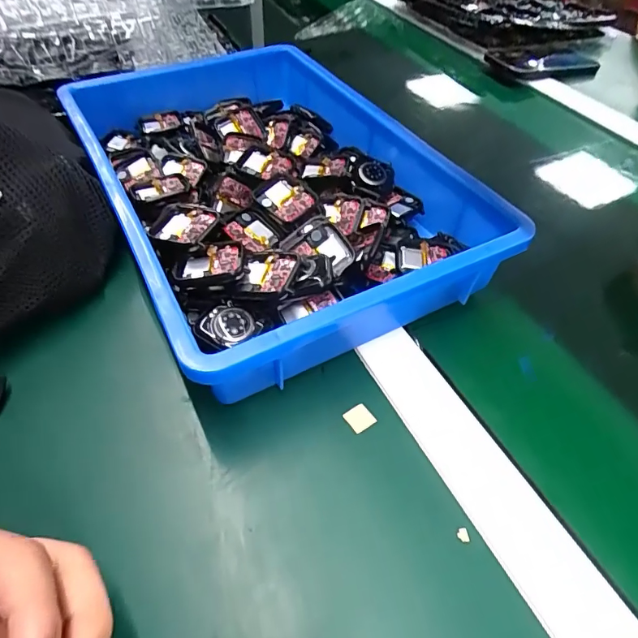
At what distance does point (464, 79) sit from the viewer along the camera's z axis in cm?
73.0

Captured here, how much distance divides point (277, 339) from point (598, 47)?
2.811ft

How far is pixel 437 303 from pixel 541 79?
0.514 m

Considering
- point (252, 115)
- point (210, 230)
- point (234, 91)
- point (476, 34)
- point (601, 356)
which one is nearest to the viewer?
point (210, 230)

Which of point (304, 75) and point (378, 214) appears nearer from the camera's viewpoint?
point (378, 214)

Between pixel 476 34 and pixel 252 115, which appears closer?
pixel 252 115

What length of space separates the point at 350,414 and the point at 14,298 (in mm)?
228

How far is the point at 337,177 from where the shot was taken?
1.241 ft

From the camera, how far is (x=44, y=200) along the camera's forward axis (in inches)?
12.20

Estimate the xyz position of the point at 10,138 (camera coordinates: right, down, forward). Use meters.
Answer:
(-0.203, -0.119, 0.301)

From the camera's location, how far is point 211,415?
0.284 metres

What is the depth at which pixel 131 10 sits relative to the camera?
427 mm

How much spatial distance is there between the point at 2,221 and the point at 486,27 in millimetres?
723

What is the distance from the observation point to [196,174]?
0.395m

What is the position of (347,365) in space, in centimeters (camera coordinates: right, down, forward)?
(2.0, 3.2, 31.1)

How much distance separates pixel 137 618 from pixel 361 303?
0.194 m

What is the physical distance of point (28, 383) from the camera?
30.0 cm

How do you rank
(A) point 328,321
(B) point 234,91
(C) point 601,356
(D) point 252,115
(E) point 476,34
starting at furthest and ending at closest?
(C) point 601,356 > (E) point 476,34 > (B) point 234,91 > (D) point 252,115 > (A) point 328,321

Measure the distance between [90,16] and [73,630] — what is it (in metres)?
0.495

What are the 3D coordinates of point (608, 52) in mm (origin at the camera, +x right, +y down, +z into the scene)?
(504, -465, 792)

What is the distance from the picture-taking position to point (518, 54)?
28.44 inches

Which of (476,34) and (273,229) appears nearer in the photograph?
(273,229)

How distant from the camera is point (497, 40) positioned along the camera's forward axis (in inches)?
27.30
